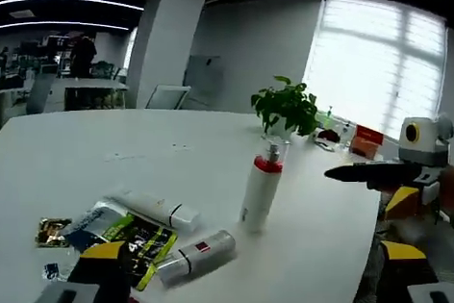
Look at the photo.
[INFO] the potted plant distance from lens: 0.988 m
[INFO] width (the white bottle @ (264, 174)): 0.048 m
